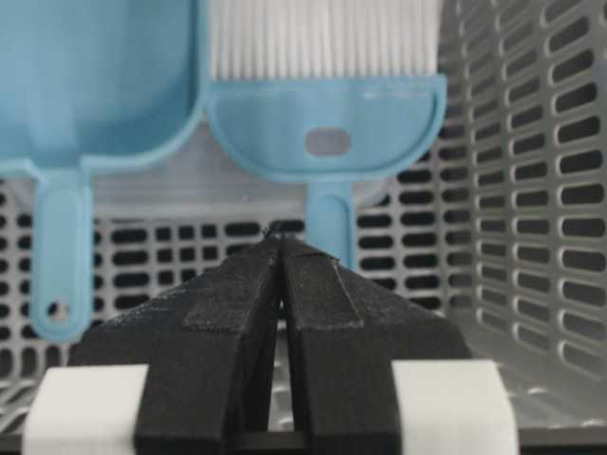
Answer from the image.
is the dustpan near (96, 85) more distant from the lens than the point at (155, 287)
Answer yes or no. No
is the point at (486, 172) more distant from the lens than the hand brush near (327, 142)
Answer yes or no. Yes
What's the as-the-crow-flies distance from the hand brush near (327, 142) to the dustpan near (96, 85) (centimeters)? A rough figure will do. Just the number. 13
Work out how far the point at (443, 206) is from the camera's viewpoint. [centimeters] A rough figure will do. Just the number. 40
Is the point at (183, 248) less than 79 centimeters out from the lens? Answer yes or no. Yes
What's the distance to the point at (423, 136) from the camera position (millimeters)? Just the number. 320
